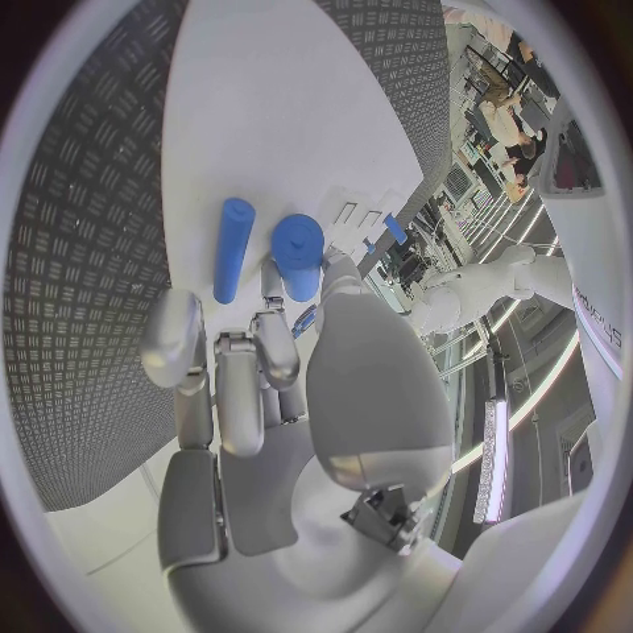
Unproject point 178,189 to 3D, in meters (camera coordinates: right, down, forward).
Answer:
(-0.049, -0.038, 0.048)

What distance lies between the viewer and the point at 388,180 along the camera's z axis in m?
0.162

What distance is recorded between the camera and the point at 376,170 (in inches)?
5.24

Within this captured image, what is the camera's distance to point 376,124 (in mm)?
89

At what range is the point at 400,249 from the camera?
1606 mm

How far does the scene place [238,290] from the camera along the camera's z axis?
0.121 metres

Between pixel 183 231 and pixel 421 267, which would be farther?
pixel 421 267

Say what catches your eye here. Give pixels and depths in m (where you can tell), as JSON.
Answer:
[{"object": "thinner blue cylinder", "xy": [232, 247], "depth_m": 0.069}, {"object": "short thick blue cylinder", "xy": [300, 255]}]

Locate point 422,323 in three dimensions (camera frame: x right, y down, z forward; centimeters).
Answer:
(23.9, 1.3, 33.6)

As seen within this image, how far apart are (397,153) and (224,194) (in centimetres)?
16.4

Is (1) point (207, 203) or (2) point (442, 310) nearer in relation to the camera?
(1) point (207, 203)

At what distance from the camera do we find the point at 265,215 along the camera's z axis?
9.1cm

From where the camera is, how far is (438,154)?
217mm

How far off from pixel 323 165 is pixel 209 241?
7.4 centimetres

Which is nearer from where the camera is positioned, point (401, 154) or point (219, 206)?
point (219, 206)

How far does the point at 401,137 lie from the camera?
117mm

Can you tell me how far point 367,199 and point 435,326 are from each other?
30.0cm

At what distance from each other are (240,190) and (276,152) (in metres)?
0.021
